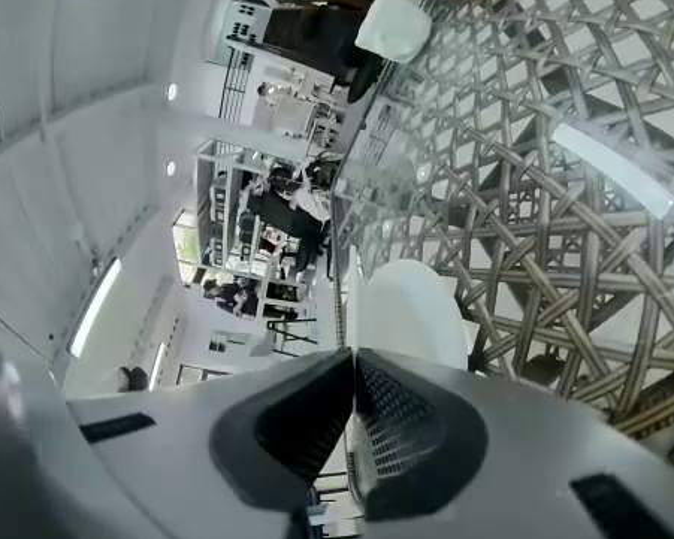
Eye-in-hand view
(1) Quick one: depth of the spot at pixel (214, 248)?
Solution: about 3.39 m
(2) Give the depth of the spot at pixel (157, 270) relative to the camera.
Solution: about 4.06 m
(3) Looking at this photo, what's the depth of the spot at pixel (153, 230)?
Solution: about 3.43 m
